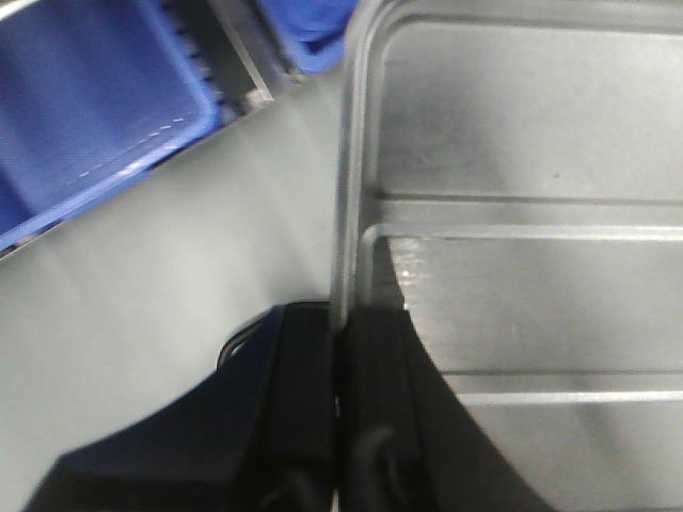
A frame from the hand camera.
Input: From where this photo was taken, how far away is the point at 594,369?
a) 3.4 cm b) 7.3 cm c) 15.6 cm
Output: c)
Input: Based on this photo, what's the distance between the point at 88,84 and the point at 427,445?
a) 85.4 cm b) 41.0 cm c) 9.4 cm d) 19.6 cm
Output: a)
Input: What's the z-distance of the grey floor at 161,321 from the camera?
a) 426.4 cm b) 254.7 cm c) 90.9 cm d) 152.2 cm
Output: c)
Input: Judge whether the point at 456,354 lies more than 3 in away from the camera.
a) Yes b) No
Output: a)
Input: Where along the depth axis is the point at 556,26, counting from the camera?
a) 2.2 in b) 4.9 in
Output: b)
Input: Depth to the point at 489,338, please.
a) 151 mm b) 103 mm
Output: a)
